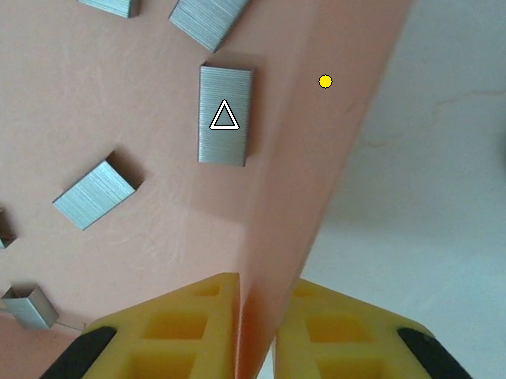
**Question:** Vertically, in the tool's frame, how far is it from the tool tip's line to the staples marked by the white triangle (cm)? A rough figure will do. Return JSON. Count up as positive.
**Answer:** {"up_cm": 4}

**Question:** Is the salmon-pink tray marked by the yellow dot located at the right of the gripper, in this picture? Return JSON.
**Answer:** {"result": true}

